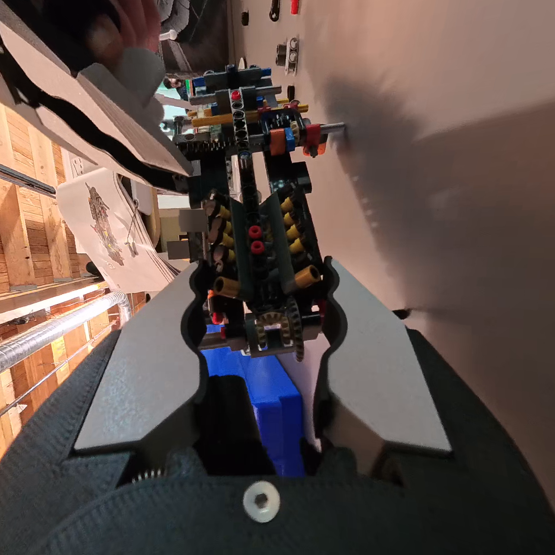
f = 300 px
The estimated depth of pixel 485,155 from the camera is 0.10 m.
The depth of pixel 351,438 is 0.07 m.
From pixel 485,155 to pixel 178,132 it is 0.16 m.
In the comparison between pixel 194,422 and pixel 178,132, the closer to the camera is pixel 194,422.
